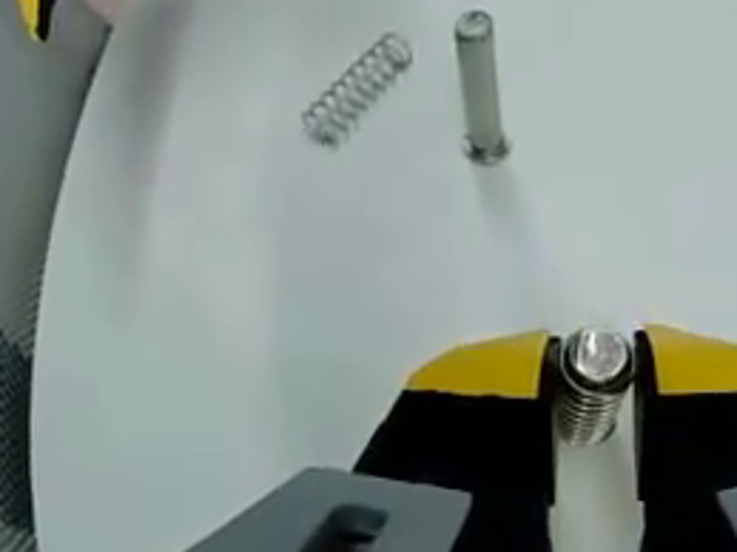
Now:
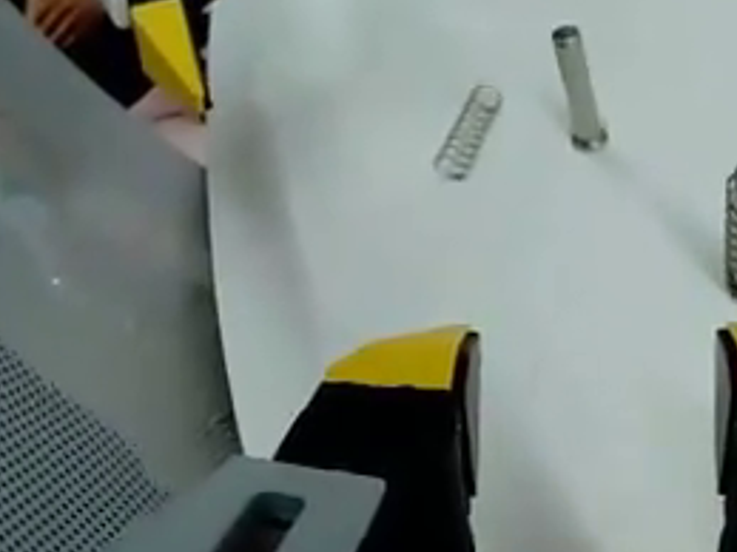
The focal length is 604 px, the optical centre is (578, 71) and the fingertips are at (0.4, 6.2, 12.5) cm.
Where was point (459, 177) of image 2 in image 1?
[328, 141]
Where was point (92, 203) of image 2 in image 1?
out of view
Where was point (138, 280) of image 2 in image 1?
[11, 129]
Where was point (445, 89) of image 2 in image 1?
[357, 24]
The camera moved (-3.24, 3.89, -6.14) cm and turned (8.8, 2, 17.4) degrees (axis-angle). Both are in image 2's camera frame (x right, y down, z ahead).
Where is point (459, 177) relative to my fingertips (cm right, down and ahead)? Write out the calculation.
Same point in image 1: (328, 141)
Lens distortion: significant, but it mostly cancels in the depth
With the camera's turn undone = (328, 141) rotated by (-8.8, -2, -17.4) degrees = (341, 318)
Shift in y = 318 - 177 = 141 px
Pixels from centre = 318 - 71 = 247 px
Depth = (focal length × move down - pixels from centre × move ahead) / shift = (604 × 3.89 - 247 × (-6.14)) / 141 = (2349.56 - (-1516.58)) / 141 = 3866.14 / 141 = 27.4 cm
Right of the camera ≈ -5.5 cm
Down from the camera ≈ 5.0 cm
Offset = (right, down, depth) - fingertips = (-5.5, 5.0, 27.4) - (0.4, 6.2, 12.5) = (-5.9, -1.2, 14.9) cm
Is that point where the fingertips would close? no
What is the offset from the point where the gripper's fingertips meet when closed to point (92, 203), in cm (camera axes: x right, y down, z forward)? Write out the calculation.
Same point in image 1: out of view, so can't triangulate
Estimated depth ≈ 21.2 cm
Right of the camera ≈ -23.1 cm
Down from the camera ≈ 6.3 cm
Offset = (right, down, depth) - fingertips = (-23.1, 6.3, 21.2) - (0.4, 6.2, 12.5) = (-23.5, 0.1, 8.7) cm
Is that point where the fingertips would close? no
